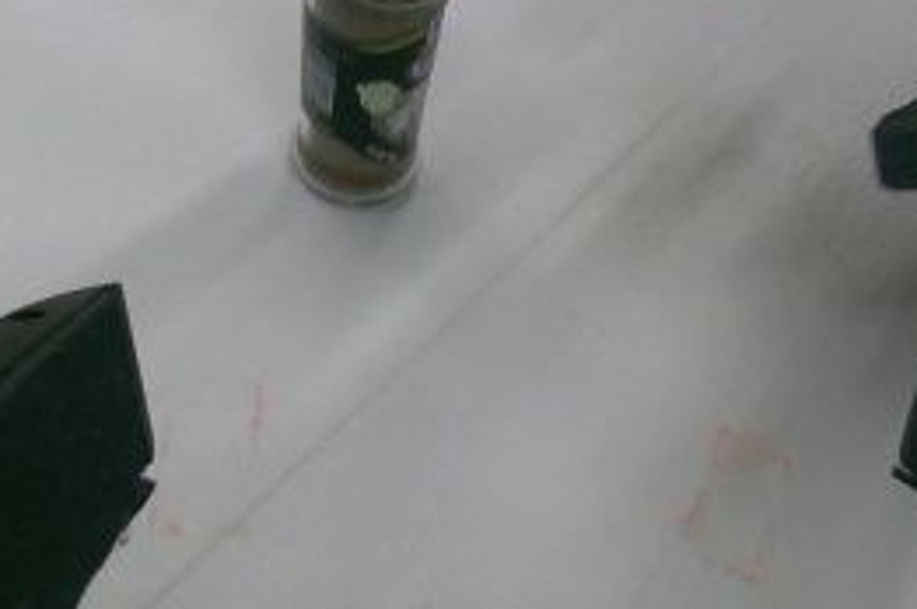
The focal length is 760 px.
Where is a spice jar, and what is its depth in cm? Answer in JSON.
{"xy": [372, 5], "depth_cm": 18.3}
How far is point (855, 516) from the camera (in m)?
0.232
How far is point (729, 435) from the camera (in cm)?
23.6
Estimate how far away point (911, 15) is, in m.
0.385
